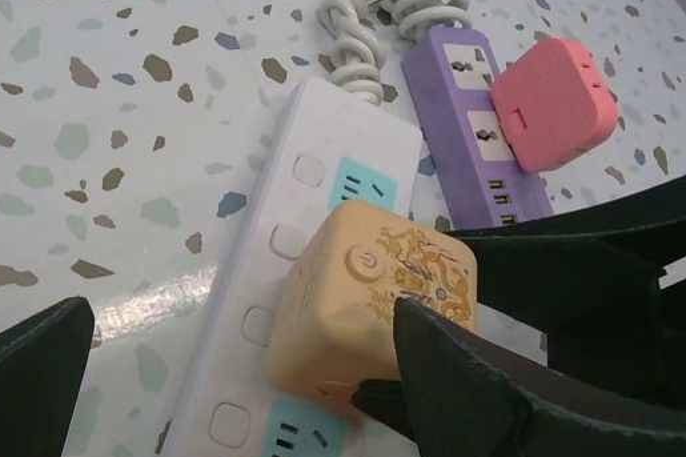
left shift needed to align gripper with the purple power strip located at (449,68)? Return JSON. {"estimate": false}
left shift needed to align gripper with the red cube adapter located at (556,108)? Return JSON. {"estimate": false}
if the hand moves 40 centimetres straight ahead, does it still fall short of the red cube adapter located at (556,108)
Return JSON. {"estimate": false}
